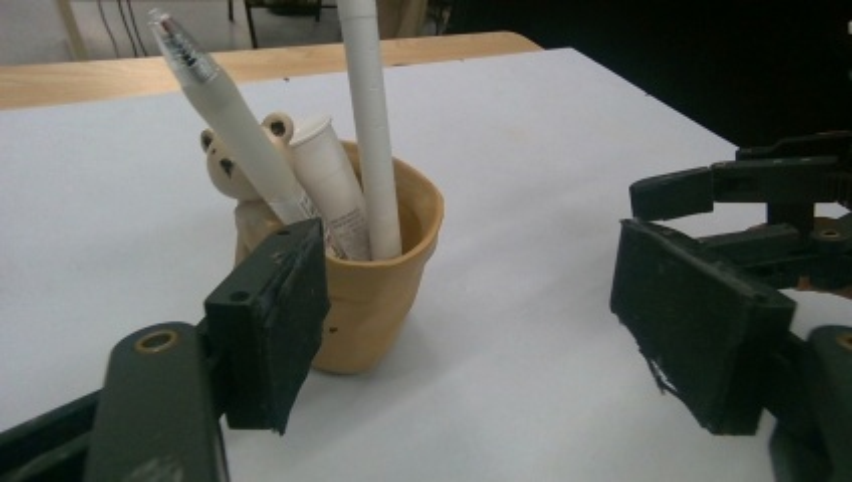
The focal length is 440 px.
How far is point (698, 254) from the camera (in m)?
0.080
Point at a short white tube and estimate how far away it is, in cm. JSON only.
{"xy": [330, 191], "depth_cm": 17.0}
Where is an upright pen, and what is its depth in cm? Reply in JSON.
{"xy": [370, 121], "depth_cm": 15.6}
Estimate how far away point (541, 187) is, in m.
0.336
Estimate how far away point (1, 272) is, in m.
0.199
